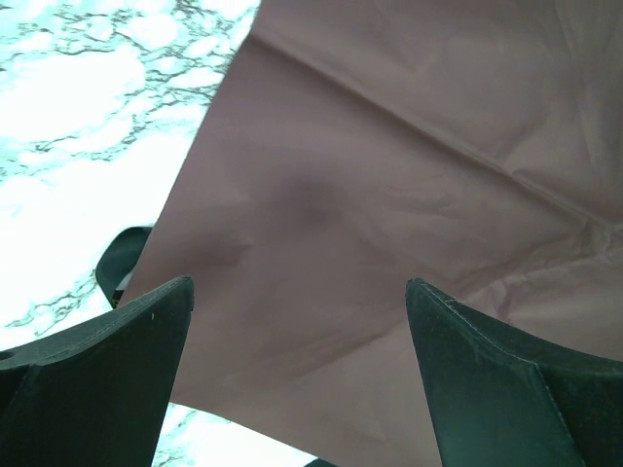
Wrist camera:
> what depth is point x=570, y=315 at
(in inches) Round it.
~13 in.
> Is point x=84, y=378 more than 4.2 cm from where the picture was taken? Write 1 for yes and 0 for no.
1
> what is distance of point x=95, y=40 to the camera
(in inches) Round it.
~10 in.
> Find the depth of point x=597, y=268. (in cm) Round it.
~33 cm.
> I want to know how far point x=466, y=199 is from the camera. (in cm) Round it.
~31 cm.
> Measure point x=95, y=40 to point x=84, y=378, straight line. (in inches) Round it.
~11 in.
